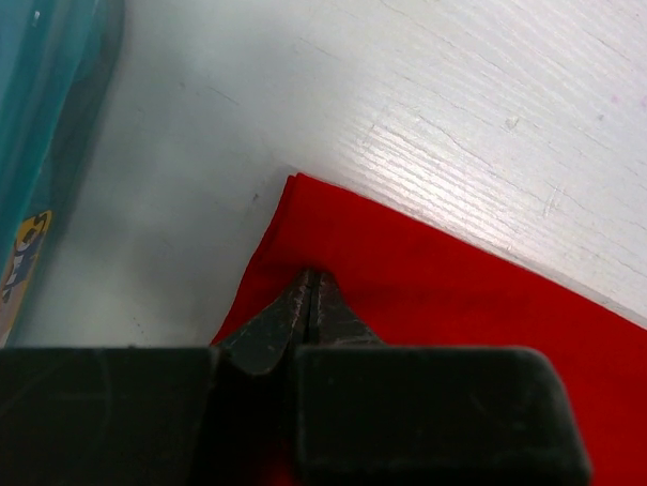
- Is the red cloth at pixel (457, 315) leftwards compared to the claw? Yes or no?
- no
